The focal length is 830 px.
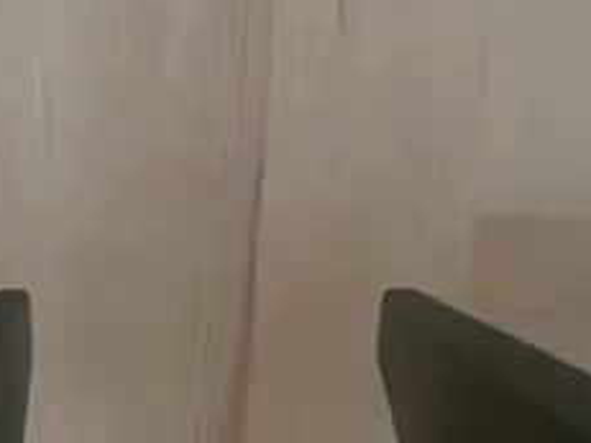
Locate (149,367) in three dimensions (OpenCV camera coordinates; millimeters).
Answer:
(-33, 33, 185)

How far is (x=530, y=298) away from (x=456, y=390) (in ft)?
0.359

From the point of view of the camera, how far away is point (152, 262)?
7.24 inches

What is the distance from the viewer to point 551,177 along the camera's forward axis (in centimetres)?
19.5

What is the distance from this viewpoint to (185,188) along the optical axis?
0.604ft

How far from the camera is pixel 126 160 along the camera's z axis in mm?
182

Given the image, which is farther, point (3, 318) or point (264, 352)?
point (264, 352)

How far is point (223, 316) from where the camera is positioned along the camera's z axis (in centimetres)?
18.6

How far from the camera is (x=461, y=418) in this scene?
0.297ft

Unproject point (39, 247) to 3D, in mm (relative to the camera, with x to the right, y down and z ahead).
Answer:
(-58, 6, 180)

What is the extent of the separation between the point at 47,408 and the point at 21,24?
0.087m

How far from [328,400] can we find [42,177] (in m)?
0.081

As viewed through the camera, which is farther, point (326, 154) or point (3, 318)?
point (326, 154)

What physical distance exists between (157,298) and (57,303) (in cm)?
2.3

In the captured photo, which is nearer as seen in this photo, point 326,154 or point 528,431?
point 528,431

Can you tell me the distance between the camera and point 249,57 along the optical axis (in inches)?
7.27

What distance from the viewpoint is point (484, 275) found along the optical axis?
0.194 m

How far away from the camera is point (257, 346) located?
18.8 cm

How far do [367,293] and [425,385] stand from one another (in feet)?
0.303

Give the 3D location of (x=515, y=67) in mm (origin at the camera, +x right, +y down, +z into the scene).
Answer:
(47, -34, 193)

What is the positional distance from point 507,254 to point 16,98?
0.114 metres
